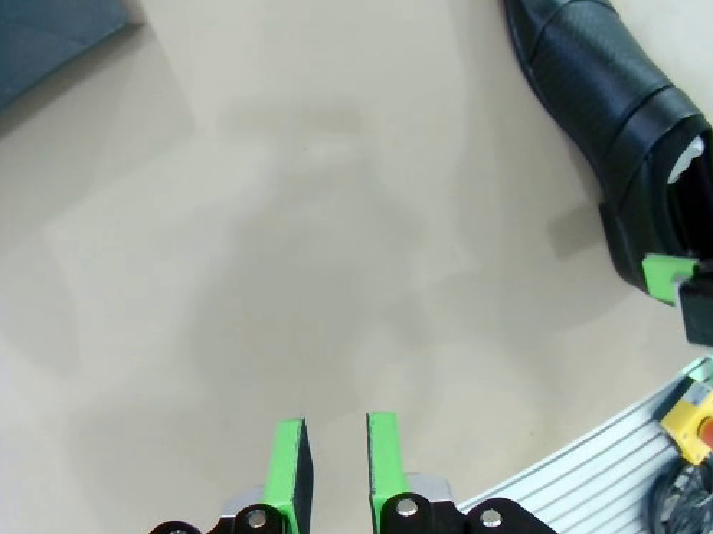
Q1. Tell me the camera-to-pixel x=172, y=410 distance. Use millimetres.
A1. 334 millimeters

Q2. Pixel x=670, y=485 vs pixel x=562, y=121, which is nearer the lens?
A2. Pixel x=562, y=121

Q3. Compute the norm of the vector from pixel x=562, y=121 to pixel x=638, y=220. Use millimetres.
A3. 83 millimeters

